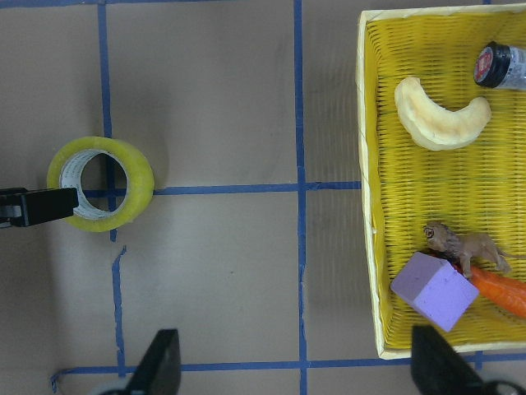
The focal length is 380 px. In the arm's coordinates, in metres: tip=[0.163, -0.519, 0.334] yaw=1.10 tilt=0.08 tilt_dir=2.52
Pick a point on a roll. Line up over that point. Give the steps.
Roll: pixel (70, 160)
Going straight down, the gripper lands at: (273, 237)
Gap right in the image ≈ -0.231 m
Gap up in the image ≈ 0.099 m
Image right, in the arm's axes = (cos(yaw), sin(yaw)) = (cos(1.10), sin(1.10)) = (0.454, 0.891)
Image up, in the arm's axes = (-sin(yaw), cos(yaw)) = (-0.891, 0.454)
Move = gap right × image right + gap up × image up = -0.231 × (0.454, 0.891) + 0.099 × (-0.891, 0.454) = (-0.193, -0.161) m
Target = tip + move = (0.163, -0.519) + (-0.193, -0.161) = (-0.030, -0.680) m
Length of the move = √((-0.193)² + (-0.161)²) = 0.251 m
Lined up to begin with (within 0.02 m)? 0.251 ≥ 0.02, so no
